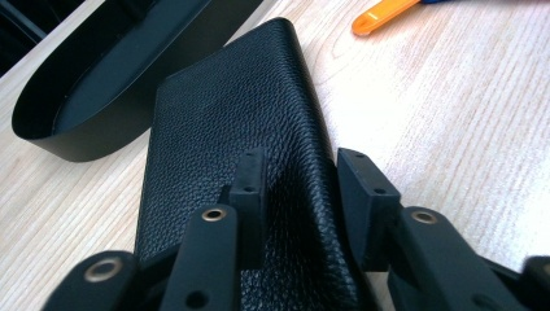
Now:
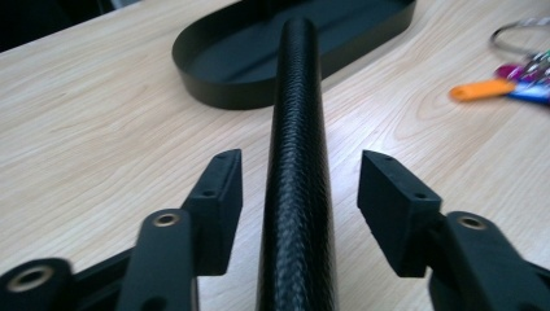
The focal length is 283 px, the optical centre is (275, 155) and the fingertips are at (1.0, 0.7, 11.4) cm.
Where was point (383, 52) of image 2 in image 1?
[267, 6]
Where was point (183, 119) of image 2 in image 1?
[48, 191]
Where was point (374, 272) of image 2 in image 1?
out of view
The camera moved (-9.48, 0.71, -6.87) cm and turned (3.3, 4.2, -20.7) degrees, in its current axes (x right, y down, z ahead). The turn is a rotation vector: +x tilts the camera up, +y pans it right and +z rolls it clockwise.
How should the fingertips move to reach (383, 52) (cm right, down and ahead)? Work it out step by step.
Same point in image 1: (267, 6)
Lens distortion: small
With the camera's turn undone = (267, 6) rotated by (-3.3, -4.2, 20.7) degrees = (296, 29)
Parallax in x = 296 - 383 = -87 px
Pixels from centre = 296 - 275 = 21 px
Depth = (focal length × move right - pixels from centre × move ahead) / parallax = (283 × (-9.48) - 21 × (-6.87)) / (-87) = (-2682.84 - (-144.27)) / (-87) = -2538.57 / (-87) = 29.2 cm
Right of the camera ≈ 11.3 cm
Down from the camera ≈ -10.8 cm
From the fingertips = (right, down, depth) - fingertips = (11.3, -10.8, 29.2) - (1.0, 0.7, 11.4) = (10.3, -11.5, 17.8) cm
Between the fingers? no
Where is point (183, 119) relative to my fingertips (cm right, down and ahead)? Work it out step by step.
Same point in image 1: (48, 191)
Lens distortion: small
With the camera's turn undone = (48, 191) rotated by (-3.3, -4.2, 20.7) degrees = (11, 118)
Parallax in x = 11 - 183 = -172 px
Pixels from centre = 11 - 275 = -264 px
Depth = (focal length × move right - pixels from centre × move ahead) / parallax = (283 × (-9.48) - (-264) × (-6.87)) / (-172) = (-2682.84 - 1813.68) / (-172) = -4496.52 / (-172) = 26.1 cm
Right of the camera = (x - centre x) × depth / focal length = (183 - 275) × 26.1 / 283 = -8.5 cm
Down from the camera = (y - centre y) × depth / focal length = (119 - 155) × 26.1 / 283 = -3.3 cm
From the fingertips = (right, down, depth) - fingertips = (-8.5, -3.3, 26.1) - (1.0, 0.7, 11.4) = (-9.5, -4.0, 14.7) cm
Between the fingers? no
